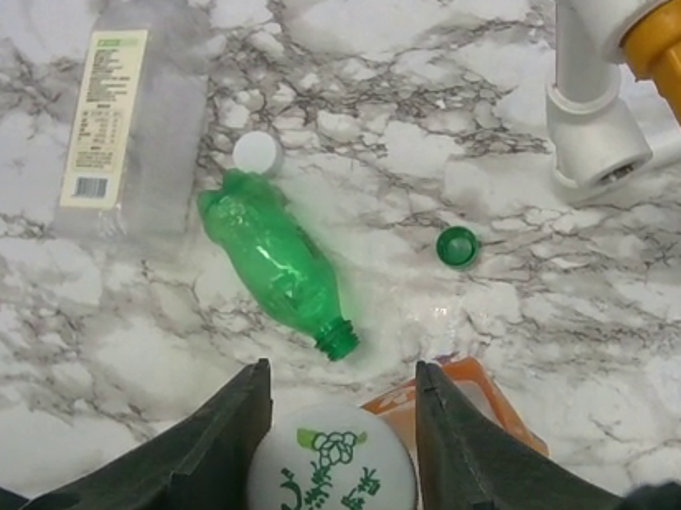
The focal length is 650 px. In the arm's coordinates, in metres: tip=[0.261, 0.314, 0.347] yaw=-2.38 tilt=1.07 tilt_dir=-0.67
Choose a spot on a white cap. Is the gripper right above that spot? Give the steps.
White cap: at (332, 491)
Where the gripper would land: (486, 404)
Gap right in the picture ~ 0.008 m (as if seen from straight overhead; perspective puts the point's pixel left of the landing spot)
Gap up in the picture ~ -0.020 m
Picture right, in the arm's axes = (cos(yaw), sin(yaw)) = (cos(-2.38), sin(-2.38)) = (-0.724, -0.690)
Picture up, in the arm's axes = (-sin(yaw), cos(yaw)) = (0.690, -0.724)
Move = gap right * picture right + gap up * picture up = 0.008 * (-0.724, -0.690) + (-0.020) * (0.690, -0.724) = (-0.020, 0.009) m
New position = tip + move = (0.261, 0.314) + (-0.020, 0.009) = (0.241, 0.323) m
Length of the move = sqrt((-0.020)**2 + 0.009**2) = 0.022 m
Lined up (within 0.02 m)? 0.022 >= 0.02, so no
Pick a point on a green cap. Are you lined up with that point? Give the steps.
Green cap: at (455, 243)
Where the gripper would land: (486, 404)
Gap right in the picture ~ -0.015 m
Gap up in the picture ~ 0.116 m
Picture right, in the arm's axes = (cos(yaw), sin(yaw)) = (cos(-2.38), sin(-2.38)) = (-0.724, -0.690)
Picture up, in the arm's axes = (-sin(yaw), cos(yaw)) = (0.690, -0.724)
Move = gap right * picture right + gap up * picture up = -0.015 * (-0.724, -0.690) + 0.116 * (0.690, -0.724) = (0.091, -0.074) m
New position = tip + move = (0.261, 0.314) + (0.091, -0.074) = (0.352, 0.240) m
Length of the move = sqrt(0.091**2 + (-0.074)**2) = 0.117 m
Lined up (within 0.02 m)? 0.117 >= 0.02, so no
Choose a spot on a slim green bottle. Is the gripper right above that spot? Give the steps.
Slim green bottle: at (284, 268)
Where the gripper would land: (486, 404)
Gap right in the picture ~ -0.131 m
Gap up in the picture ~ 0.097 m
Picture right, in the arm's axes = (cos(yaw), sin(yaw)) = (cos(-2.38), sin(-2.38)) = (-0.724, -0.690)
Picture up, in the arm's axes = (-sin(yaw), cos(yaw)) = (0.690, -0.724)
Move = gap right * picture right + gap up * picture up = -0.131 * (-0.724, -0.690) + 0.097 * (0.690, -0.724) = (0.162, 0.020) m
New position = tip + move = (0.261, 0.314) + (0.162, 0.020) = (0.423, 0.334) m
Length of the move = sqrt(0.162**2 + 0.020**2) = 0.163 m
Lined up (within 0.02 m)? 0.163 >= 0.02, so no
